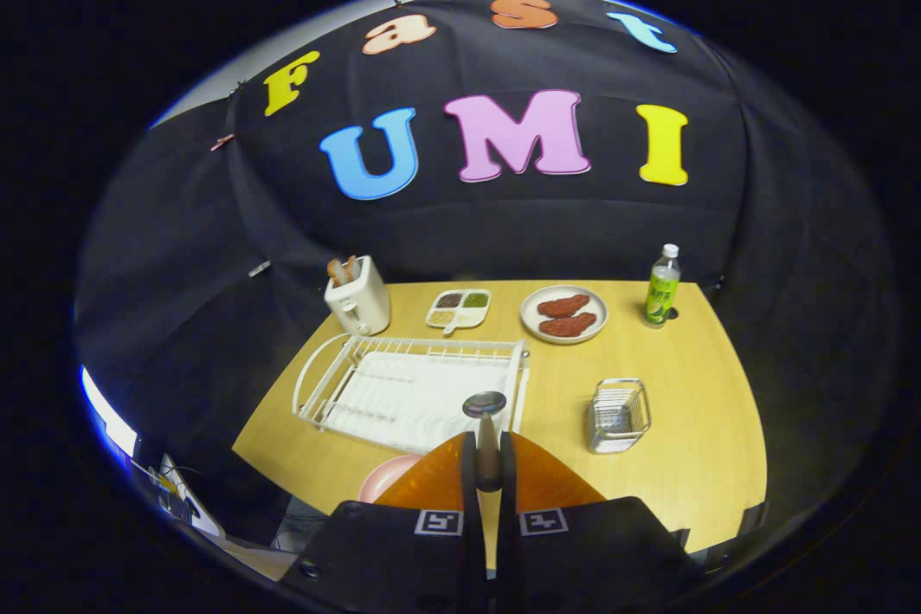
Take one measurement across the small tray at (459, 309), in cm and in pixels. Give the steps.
Actual size ≈ 15.4 cm
Edges: (428, 312), (486, 312)
Size in pixels = 486 - 428 = 58 px
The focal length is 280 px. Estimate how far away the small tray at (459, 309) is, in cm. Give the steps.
Depth = focal length × actual size / size in pixels = 280 × 15.4 / 58 = 74.3 cm
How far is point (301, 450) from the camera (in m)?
0.421
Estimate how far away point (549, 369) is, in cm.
52.5
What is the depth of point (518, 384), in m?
0.498
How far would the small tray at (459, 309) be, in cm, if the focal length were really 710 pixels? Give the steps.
Depth = focal length × actual size / size in pixels = 710 × 15.4 / 58 = 188.5 cm
